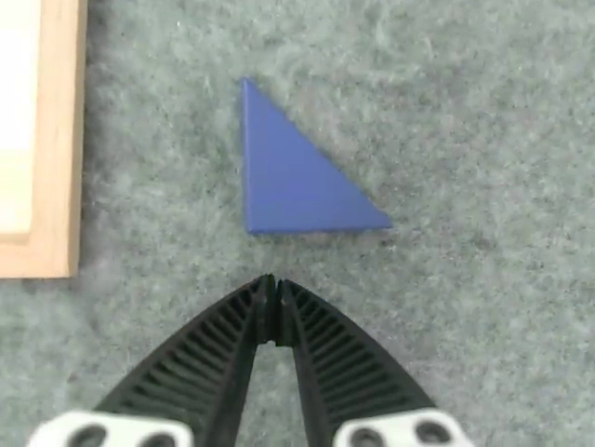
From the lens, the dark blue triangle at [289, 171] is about 13 cm away.
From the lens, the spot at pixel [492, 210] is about 15 cm away.
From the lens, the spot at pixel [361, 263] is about 14 cm away.
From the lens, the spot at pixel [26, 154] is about 12 cm away.
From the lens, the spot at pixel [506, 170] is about 15 cm away.
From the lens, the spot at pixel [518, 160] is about 15 cm away.
